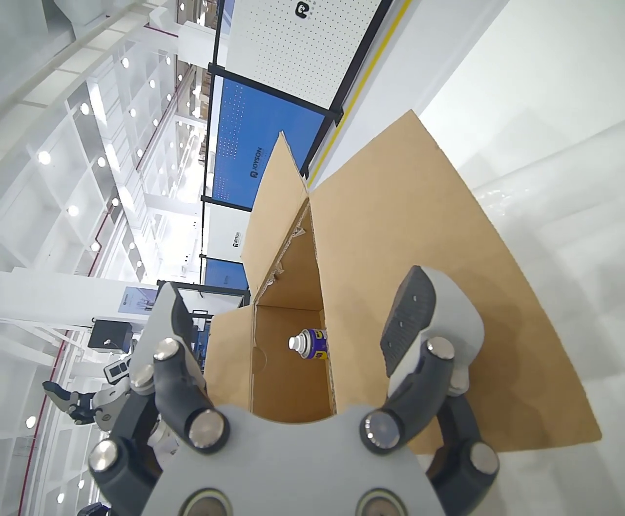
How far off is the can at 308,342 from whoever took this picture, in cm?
About 34.4 cm
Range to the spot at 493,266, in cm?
About 10.6 cm
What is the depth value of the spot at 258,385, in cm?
About 41.0 cm
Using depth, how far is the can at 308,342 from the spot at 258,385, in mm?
About 144 mm
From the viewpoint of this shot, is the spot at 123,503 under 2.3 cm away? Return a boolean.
False
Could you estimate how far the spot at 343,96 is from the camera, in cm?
About 190.6 cm
